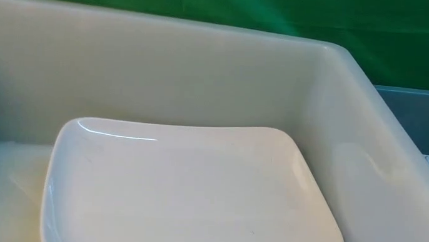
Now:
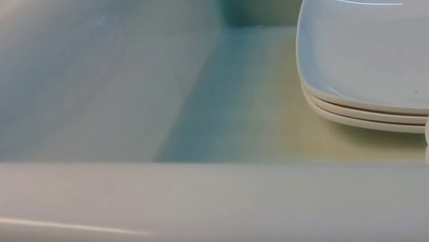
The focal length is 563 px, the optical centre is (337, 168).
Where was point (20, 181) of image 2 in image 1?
out of view
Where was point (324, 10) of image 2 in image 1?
[84, 140]
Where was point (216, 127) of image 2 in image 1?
out of view
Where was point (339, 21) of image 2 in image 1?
[98, 156]
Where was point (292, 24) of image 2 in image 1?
[48, 144]
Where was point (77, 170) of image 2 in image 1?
out of view
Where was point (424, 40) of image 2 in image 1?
[184, 186]
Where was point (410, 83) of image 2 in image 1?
[162, 240]
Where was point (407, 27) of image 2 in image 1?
[169, 167]
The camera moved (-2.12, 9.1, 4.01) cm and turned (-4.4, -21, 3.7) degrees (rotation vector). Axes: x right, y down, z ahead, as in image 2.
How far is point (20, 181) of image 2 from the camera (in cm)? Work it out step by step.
In image 1: out of view, so can't triangulate
Depth by eye ≈ 14.8 cm
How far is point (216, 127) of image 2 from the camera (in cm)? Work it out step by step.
In image 1: out of view, so can't triangulate
Depth by eye ≈ 43.6 cm
